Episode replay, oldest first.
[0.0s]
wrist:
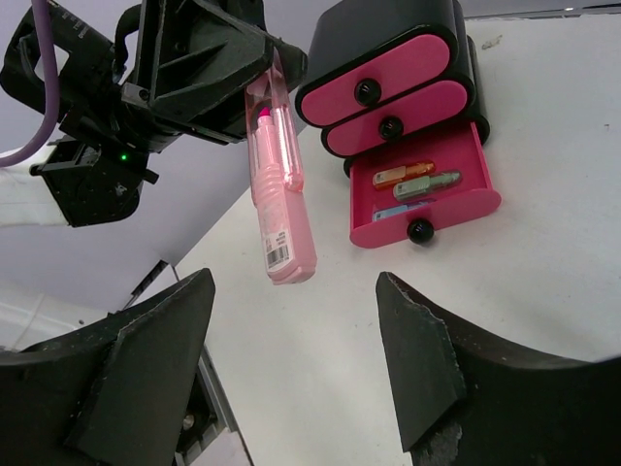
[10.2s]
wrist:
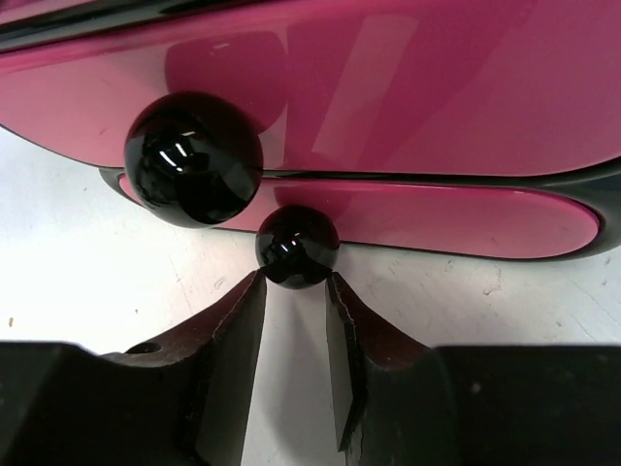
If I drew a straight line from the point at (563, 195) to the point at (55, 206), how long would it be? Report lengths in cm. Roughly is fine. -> 29 cm
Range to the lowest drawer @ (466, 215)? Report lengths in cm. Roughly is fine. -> 11 cm
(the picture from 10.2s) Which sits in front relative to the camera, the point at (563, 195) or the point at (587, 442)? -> The point at (587, 442)
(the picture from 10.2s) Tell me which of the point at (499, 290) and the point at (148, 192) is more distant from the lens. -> The point at (499, 290)
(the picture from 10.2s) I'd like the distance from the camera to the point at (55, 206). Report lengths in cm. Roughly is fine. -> 26 cm
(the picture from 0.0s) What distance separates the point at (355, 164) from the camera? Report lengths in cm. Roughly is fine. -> 54 cm
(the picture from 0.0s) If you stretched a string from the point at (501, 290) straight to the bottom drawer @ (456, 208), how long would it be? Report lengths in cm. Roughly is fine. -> 10 cm
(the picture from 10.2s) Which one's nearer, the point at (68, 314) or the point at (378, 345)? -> The point at (378, 345)
